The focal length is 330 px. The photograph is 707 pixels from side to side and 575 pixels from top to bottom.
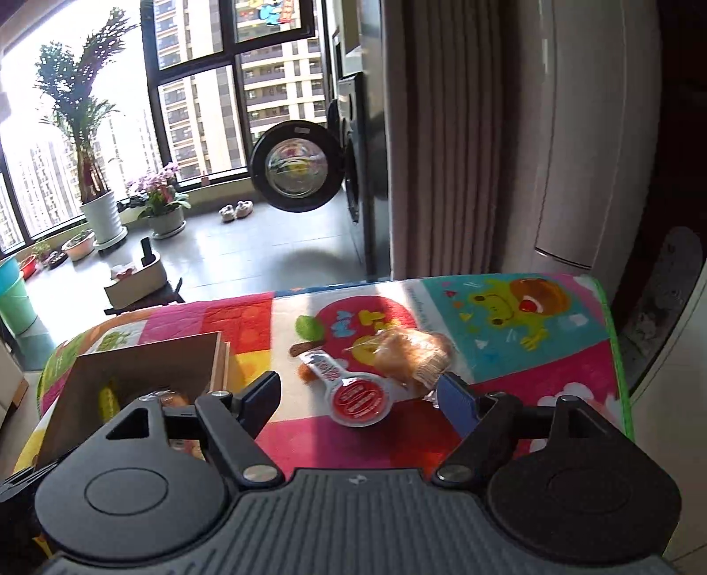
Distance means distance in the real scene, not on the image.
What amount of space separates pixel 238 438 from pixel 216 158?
2.70 metres

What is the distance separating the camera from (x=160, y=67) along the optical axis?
5.585ft

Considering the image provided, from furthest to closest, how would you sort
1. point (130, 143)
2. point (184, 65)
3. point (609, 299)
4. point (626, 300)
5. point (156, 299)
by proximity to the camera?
1. point (130, 143)
2. point (184, 65)
3. point (156, 299)
4. point (626, 300)
5. point (609, 299)

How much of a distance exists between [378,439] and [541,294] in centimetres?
29.4

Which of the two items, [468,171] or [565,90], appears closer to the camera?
[565,90]

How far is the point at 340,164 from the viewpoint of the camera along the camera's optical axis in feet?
5.22

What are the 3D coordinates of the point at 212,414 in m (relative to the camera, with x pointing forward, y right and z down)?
(0.078, -0.039, 0.031)

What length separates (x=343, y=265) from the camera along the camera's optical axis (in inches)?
60.96

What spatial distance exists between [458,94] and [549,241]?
0.38 metres

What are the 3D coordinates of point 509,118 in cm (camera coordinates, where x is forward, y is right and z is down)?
(64.7, 35.7, -42.8)

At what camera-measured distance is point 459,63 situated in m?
0.57

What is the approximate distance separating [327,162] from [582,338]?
1514 millimetres

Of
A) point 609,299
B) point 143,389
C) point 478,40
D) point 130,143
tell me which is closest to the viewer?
point 143,389

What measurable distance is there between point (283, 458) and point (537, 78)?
0.77 m

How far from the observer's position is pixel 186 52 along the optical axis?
66.51 inches

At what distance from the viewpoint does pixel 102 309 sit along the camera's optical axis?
1381 millimetres

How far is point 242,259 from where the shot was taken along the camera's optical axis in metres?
1.67

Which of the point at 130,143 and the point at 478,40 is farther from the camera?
the point at 130,143

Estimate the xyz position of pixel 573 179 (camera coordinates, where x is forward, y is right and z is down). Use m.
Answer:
(0.510, 0.413, -0.228)

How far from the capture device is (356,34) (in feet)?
4.03

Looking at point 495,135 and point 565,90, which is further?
point 495,135

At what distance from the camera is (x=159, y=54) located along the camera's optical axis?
5.361ft

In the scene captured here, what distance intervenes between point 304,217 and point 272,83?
1.09 m
